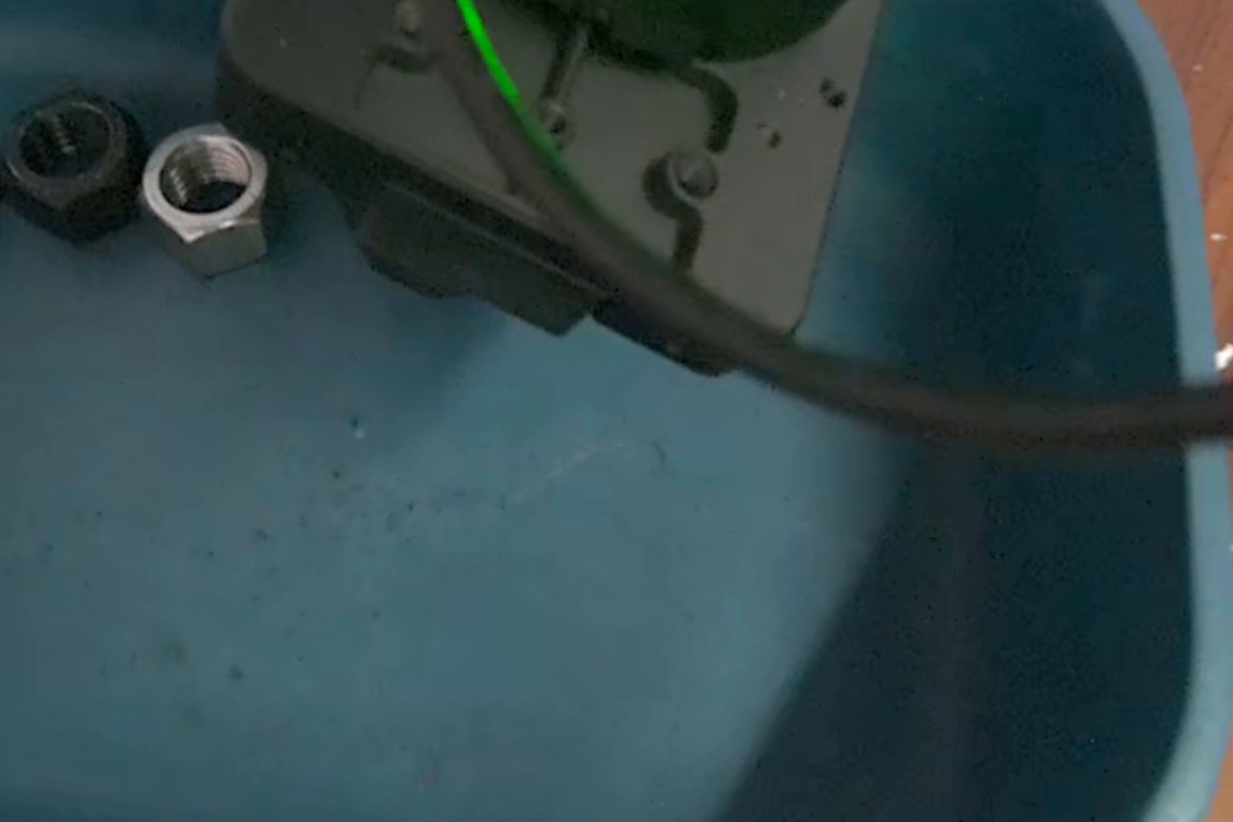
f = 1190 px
[request] Suppose the fingers open to 1 centimeter. Is the black nut at <78, 145> narrow enough to slip between them?
1) No 2) Yes
[reply] 1) No
[request] Considering the location of the black nut at <78, 145>, what displacement along the camera's left/right, up/down and forward/back would the silver nut at <207, 182> need to reach it?
1) 2.5 centimeters to the left, 0.7 centimeters up and 0.2 centimeters back 2) 2.5 centimeters to the right, 0.7 centimeters up and 0.2 centimeters back
[reply] 1) 2.5 centimeters to the left, 0.7 centimeters up and 0.2 centimeters back
